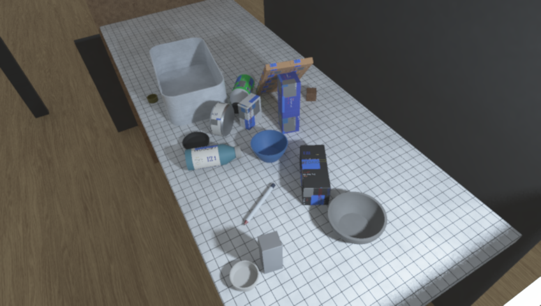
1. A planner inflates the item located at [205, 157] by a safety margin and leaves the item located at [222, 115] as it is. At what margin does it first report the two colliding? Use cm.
4
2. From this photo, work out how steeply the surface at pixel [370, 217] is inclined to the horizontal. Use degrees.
49
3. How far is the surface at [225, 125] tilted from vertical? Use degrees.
1
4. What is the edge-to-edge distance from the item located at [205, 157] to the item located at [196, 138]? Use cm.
2
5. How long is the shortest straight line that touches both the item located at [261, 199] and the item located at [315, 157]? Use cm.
6
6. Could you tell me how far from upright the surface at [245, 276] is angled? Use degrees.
90
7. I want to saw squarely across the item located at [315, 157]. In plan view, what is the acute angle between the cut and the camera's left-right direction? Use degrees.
2
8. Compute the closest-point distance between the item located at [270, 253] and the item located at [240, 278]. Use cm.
1
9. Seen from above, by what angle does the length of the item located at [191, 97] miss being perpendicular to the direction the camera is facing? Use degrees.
69
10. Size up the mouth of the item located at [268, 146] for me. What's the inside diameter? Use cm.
8
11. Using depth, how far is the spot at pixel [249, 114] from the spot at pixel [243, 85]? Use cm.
13
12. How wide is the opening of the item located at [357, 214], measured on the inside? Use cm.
10
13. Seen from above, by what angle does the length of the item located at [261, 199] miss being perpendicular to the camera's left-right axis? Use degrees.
33
